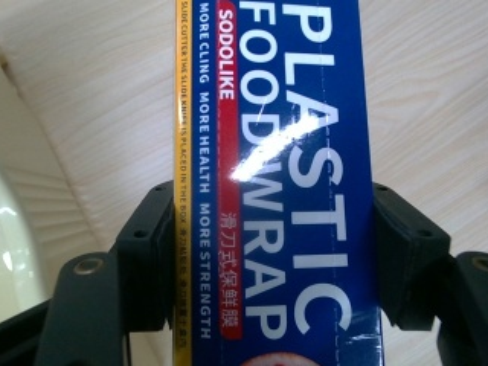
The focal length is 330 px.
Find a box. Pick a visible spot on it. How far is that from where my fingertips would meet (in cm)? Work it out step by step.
Where the fingertips would meet: pixel (266, 202), depth ~ 11.2 cm
Box: pixel (278, 298), depth ~ 8.1 cm
Ahead = object depth - fingertip depth = 8.1 - 11.2 = -3.1 cm
Right of the fingertips ~ 0.0 cm
Down from the fingertips ~ 2.2 cm
Straight-line distance = sqrt(ahead**2 + right**2 + down**2) = sqrt((-3.1)**2 + 0.0**2 + 2.2**2) = 3.8 cm
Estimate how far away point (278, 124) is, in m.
0.088
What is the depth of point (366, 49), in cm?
32.3
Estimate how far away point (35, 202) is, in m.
0.171
